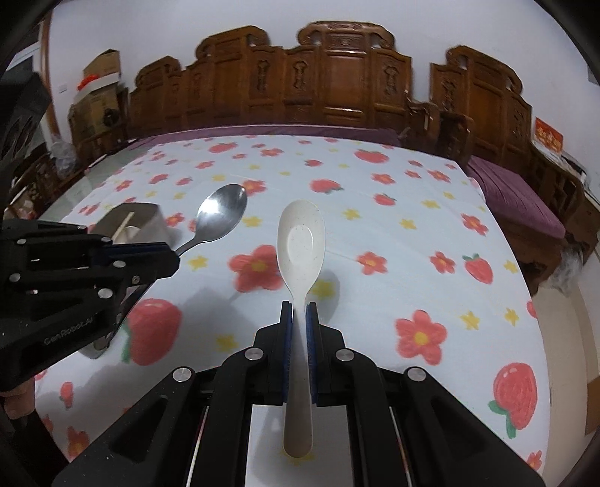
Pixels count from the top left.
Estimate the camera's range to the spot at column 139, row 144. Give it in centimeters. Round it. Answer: Approximately 124 centimeters
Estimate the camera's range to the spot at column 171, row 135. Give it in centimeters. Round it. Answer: Approximately 123 centimeters
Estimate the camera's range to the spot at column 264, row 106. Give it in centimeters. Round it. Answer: Approximately 111 centimeters
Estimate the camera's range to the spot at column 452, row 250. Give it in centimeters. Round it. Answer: Approximately 26 centimeters
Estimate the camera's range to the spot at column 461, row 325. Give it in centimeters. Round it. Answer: Approximately 18 centimeters
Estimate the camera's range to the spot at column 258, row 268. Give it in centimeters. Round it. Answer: Approximately 25 centimeters
